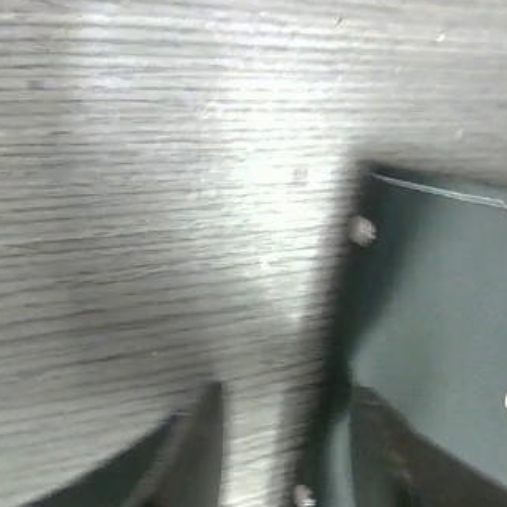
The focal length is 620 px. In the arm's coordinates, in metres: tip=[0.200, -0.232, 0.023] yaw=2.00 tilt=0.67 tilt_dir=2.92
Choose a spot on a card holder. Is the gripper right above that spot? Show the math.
Card holder: pixel (487, 305)
Where the gripper would land: (267, 382)
Error right in the picture ≈ 0.049 m
Error up in the picture ≈ 0.021 m
Picture right, in the arm's axes = (cos(yaw), sin(yaw)) = (cos(2.00), sin(2.00)) = (-0.416, 0.909)
Picture up, in the arm's axes = (-sin(yaw), cos(yaw)) = (-0.909, -0.416)
Move = error right × picture right + error up × picture up = 0.049 × (-0.416, 0.909) + 0.021 × (-0.909, -0.416) = (-0.039, 0.036) m
Target = tip + move = (0.200, -0.232) + (-0.039, 0.036) = (0.161, -0.196) m
Length of the move = √((-0.039)² + 0.036²) = 0.053 m
Lined up (within 0.02 m)? 0.053 ≥ 0.02, so no
